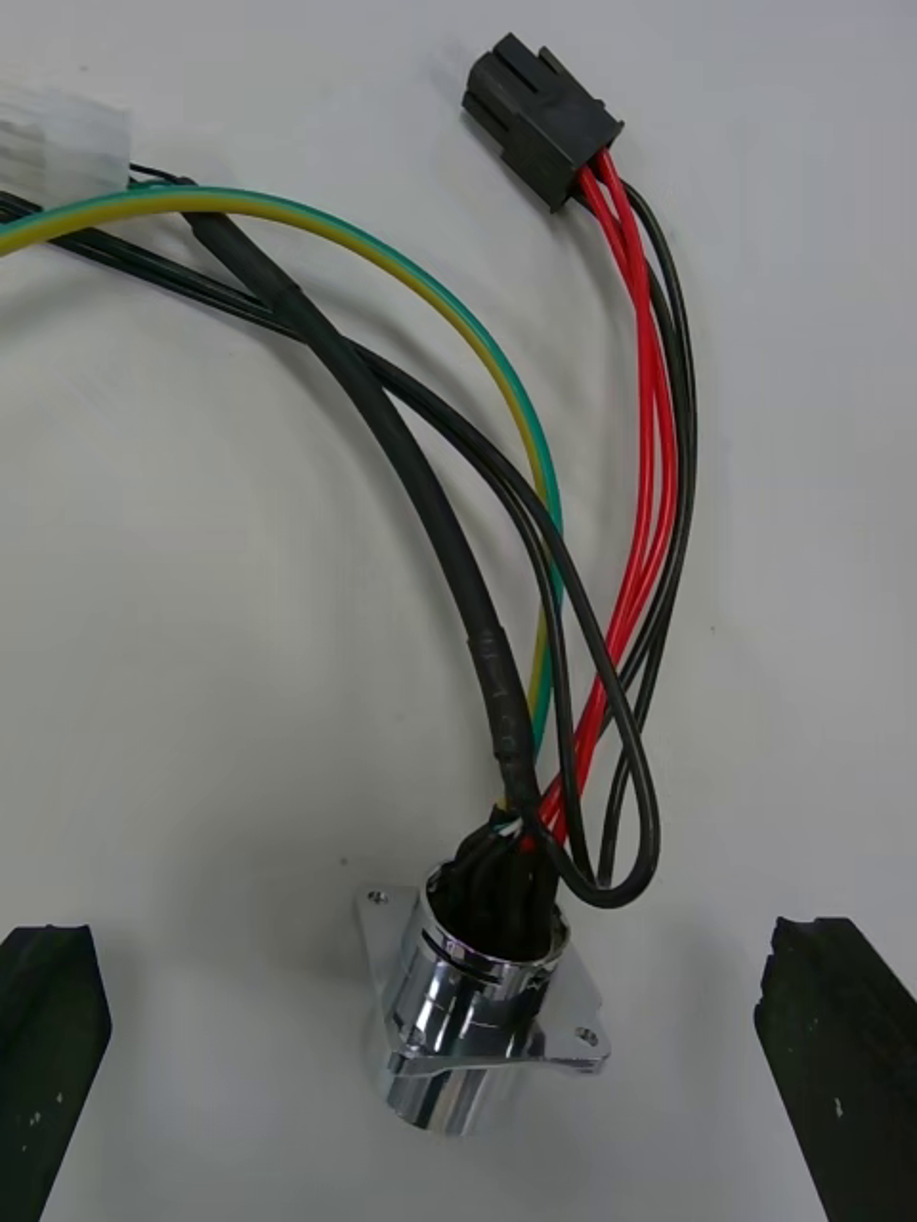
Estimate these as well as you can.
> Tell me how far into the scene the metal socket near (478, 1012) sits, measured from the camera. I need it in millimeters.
99 mm
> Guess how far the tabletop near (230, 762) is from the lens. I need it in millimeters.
118 mm
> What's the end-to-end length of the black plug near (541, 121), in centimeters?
2.5 cm
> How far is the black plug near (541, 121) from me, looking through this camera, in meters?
0.126 m
